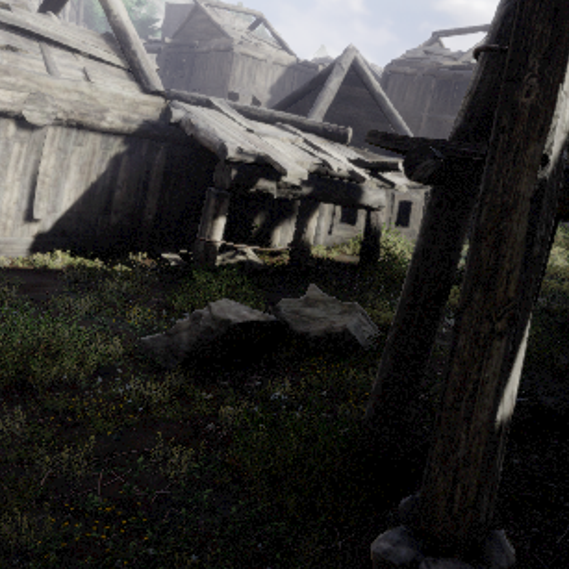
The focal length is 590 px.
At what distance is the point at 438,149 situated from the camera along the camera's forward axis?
4.68 metres

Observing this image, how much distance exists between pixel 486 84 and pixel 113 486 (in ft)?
14.6

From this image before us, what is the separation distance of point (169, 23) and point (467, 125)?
60.5 m

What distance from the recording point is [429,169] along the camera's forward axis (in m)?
4.60

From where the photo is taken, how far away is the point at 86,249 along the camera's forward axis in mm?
11841

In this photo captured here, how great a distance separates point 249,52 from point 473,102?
35.2 m

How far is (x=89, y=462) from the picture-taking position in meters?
5.39

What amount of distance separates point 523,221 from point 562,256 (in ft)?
57.4

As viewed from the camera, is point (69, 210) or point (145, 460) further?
point (69, 210)

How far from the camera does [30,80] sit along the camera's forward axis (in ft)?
34.4

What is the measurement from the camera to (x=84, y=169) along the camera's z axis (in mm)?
11540

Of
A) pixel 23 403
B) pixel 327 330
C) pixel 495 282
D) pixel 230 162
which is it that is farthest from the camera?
pixel 230 162

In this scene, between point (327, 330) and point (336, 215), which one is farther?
point (336, 215)

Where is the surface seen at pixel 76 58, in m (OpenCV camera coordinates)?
(-3.87, -4.35, 11.59)

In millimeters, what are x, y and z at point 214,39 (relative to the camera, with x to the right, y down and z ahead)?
(-4400, -15981, 38140)

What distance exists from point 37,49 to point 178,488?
360 inches

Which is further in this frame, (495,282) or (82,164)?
(82,164)

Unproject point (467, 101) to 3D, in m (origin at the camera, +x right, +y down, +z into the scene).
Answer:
(1.55, -1.54, 4.68)

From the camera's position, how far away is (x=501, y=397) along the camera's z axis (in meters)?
2.58

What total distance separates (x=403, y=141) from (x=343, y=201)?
7.92 metres

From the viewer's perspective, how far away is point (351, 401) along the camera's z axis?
696 cm

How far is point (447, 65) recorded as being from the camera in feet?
95.9

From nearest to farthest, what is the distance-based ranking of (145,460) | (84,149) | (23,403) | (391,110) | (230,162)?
1. (145,460)
2. (23,403)
3. (230,162)
4. (84,149)
5. (391,110)
